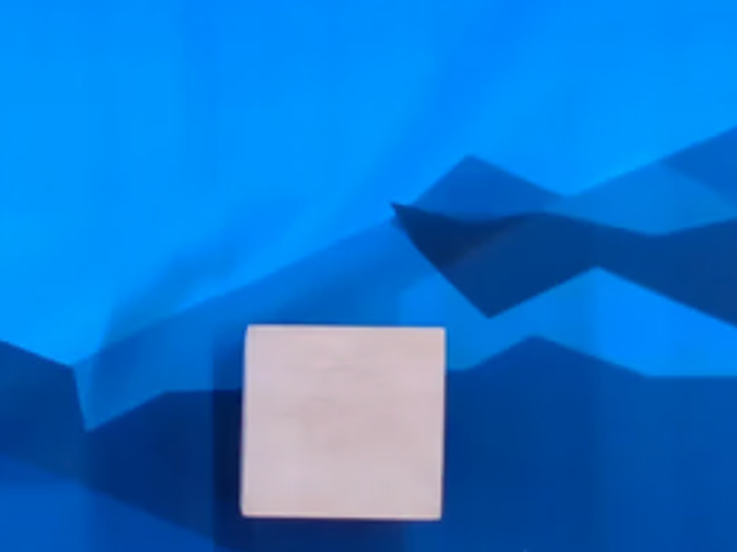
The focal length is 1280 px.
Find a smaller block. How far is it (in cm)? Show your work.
Position in the image: (340, 382)
Opposite edges: (243, 421), (442, 425)
Span in the image = sqrt((442 - 243)^2 + (425 - 421)^2) = 199 px
Actual span ≈ 6.1 cm
Distance = focal length * actual span / span in the image = 1280 * 6.1 / 199 = 39.2 cm
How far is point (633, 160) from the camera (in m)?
0.446
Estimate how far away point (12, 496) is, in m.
0.444
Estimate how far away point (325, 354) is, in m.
0.391
